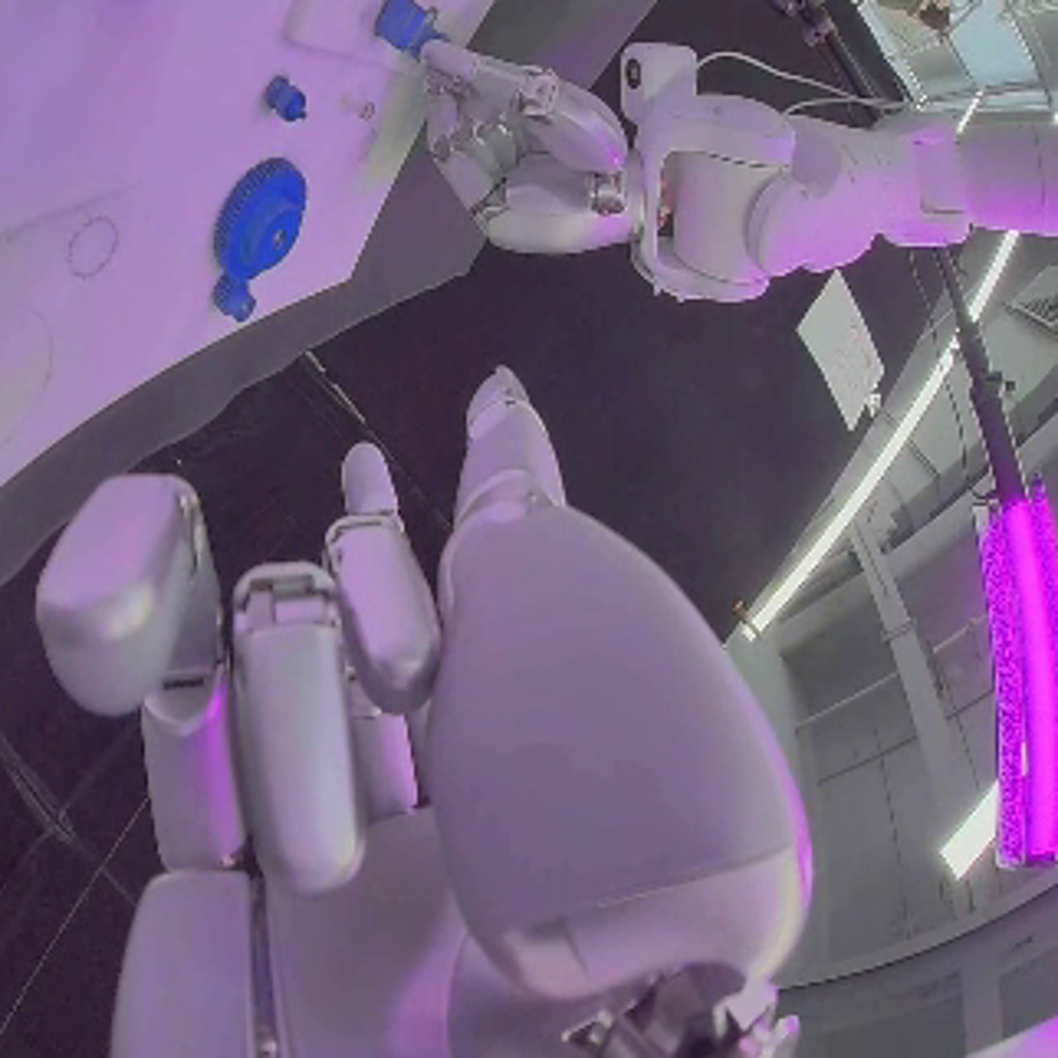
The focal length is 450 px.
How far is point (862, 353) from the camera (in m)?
0.959
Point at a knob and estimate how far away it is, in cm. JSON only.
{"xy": [261, 221], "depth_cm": 19.2}
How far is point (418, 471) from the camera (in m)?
1.006
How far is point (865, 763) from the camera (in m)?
2.099
